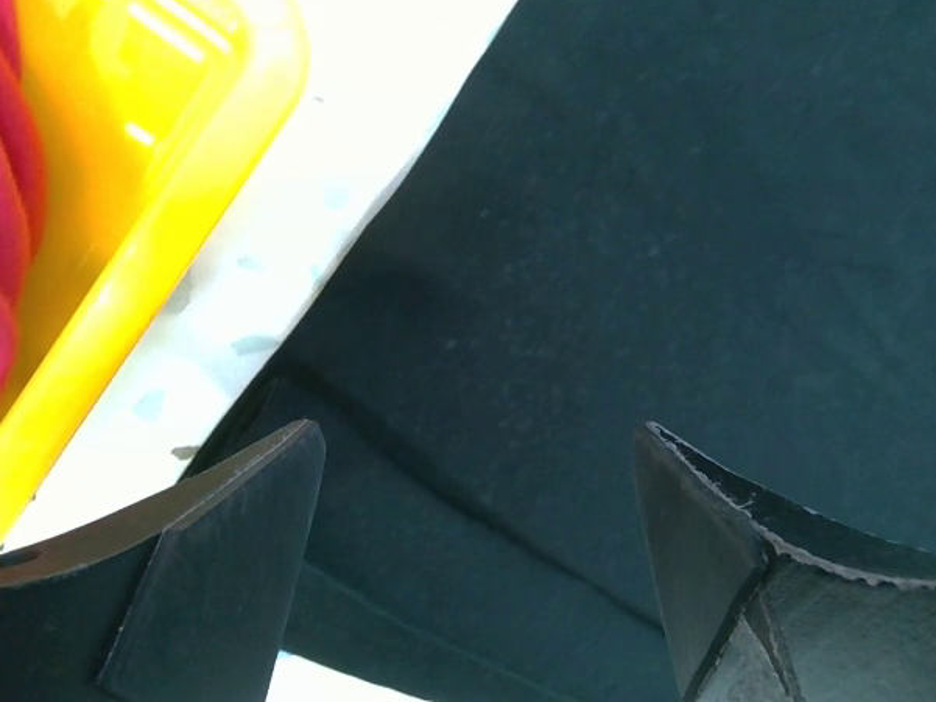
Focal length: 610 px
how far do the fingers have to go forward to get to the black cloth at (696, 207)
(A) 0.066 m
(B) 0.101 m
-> (B) 0.101 m
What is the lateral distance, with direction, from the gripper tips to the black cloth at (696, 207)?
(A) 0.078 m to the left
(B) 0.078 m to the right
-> (B) 0.078 m to the right
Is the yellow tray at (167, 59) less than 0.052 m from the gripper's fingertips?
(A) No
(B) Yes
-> (A) No
